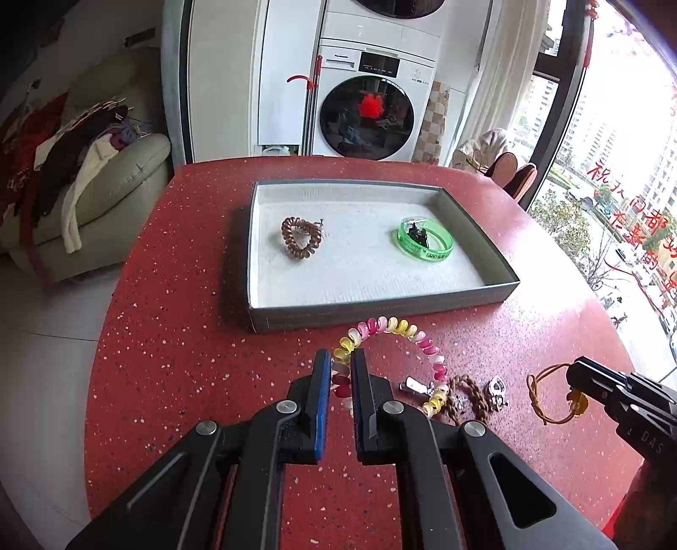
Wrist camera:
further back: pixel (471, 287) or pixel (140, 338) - pixel (471, 287)
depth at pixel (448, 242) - 32.1 cm
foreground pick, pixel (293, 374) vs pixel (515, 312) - pixel (293, 374)
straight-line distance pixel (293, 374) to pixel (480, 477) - 16.7 cm
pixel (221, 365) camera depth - 19.0 cm
